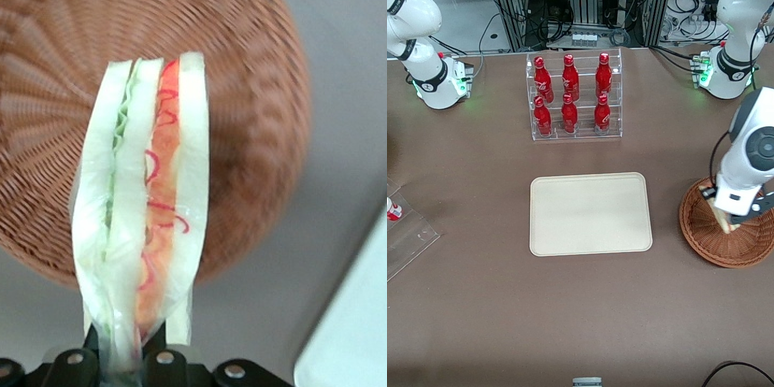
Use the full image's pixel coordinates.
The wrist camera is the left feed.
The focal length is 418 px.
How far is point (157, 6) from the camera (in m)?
0.31
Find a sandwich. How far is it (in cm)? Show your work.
Position in the image: (140, 196)
Opposite edges: (72, 242), (201, 252)
Size in pixels = sqrt((201 - 72)^2 + (252 - 242)^2) = 129 px
Actual size ≈ 4.2 cm
Depth = focal length * actual size / size in pixels = 418 * 4.2 / 129 = 13.6 cm
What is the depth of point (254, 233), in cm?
30.3
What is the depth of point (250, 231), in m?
0.30
